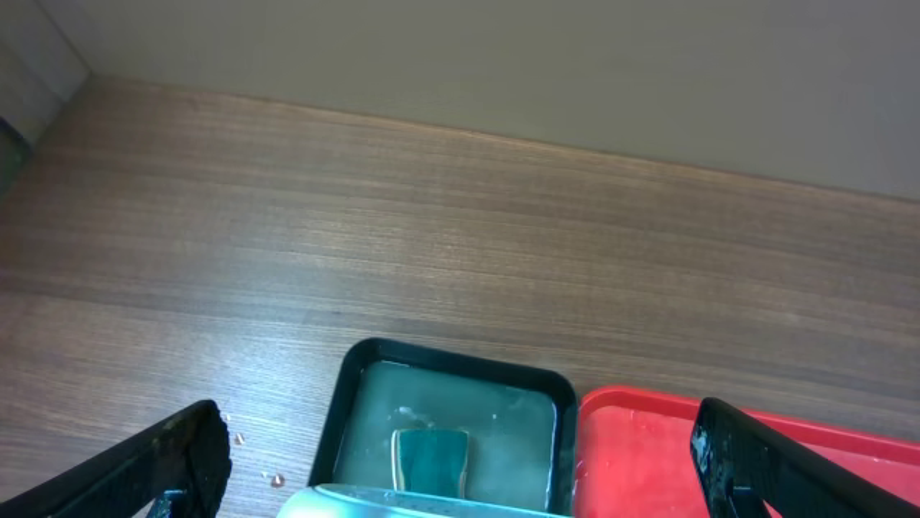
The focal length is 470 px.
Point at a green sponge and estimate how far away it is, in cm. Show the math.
Position in the image: (429, 451)
Opposite edges: (393, 463), (466, 463)
Size in pixels = 466 - 393 = 73 px
Actual size ~ 5.4 cm
Depth = focal length * actual size / size in pixels = 470 * 5.4 / 73 = 34.8 cm
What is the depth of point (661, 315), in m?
0.441
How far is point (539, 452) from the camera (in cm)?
37.8
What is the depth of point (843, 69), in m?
0.402
